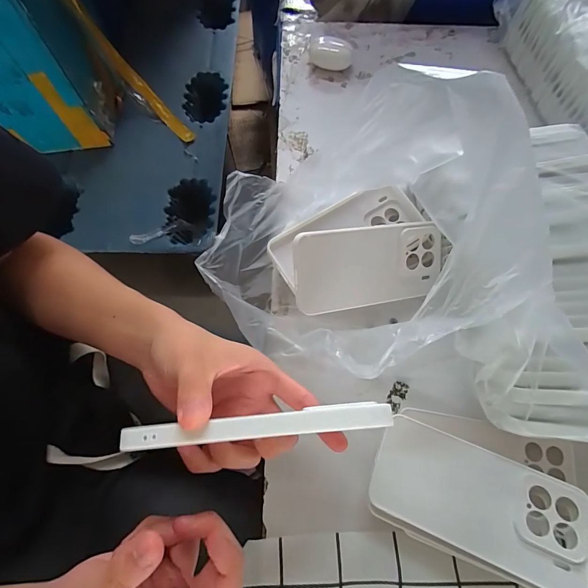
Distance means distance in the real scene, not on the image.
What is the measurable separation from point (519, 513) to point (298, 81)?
516mm

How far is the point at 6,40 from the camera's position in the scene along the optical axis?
775 millimetres

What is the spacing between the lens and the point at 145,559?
0.171 metres

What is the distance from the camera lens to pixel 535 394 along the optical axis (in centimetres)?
25.6

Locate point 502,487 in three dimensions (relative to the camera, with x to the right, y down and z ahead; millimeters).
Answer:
(160, 149, 261)

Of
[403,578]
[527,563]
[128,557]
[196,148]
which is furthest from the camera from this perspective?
[196,148]

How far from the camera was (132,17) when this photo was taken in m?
1.197

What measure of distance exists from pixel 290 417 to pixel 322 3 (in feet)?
2.058

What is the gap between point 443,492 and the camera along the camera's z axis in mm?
262

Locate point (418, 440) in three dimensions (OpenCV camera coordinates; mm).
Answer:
(104, 122, 283)

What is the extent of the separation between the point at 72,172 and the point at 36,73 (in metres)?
0.286

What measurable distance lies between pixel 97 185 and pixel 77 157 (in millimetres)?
109

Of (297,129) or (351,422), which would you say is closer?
(351,422)

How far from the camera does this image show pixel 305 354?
284mm

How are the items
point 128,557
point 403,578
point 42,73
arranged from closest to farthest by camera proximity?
point 128,557
point 403,578
point 42,73

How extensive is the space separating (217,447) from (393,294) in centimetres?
20.7

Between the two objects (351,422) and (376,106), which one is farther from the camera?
(376,106)

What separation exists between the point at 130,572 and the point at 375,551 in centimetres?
20.1

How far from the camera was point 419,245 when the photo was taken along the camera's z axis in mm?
329

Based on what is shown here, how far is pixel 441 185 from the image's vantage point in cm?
32.2

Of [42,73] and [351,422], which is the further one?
[42,73]

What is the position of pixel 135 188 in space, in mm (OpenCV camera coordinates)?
(-502, -335, 1081)

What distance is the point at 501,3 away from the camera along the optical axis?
17.29 inches
